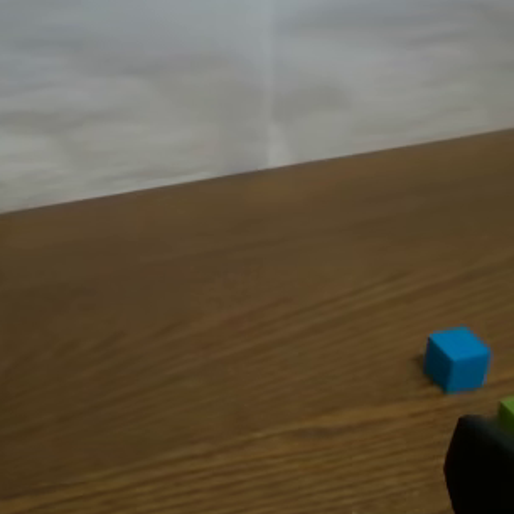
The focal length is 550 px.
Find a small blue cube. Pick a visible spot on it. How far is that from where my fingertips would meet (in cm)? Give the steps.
Where the fingertips would meet: pixel (179, 449), depth ≈ 9.6 cm
Small blue cube: pixel (457, 354), depth ≈ 32.8 cm
Forward = object depth - fingertip depth = 32.8 - 9.6 = 23.2 cm
Right of the fingertips ≈ 16.8 cm
Down from the fingertips ≈ 2.9 cm
Straight-line distance = √(forward² + right² + down²) = √(23.2² + 16.8² + 2.9²) = 28.8 cm
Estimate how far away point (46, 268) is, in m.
0.509
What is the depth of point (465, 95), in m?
0.693
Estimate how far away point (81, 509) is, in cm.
28.3
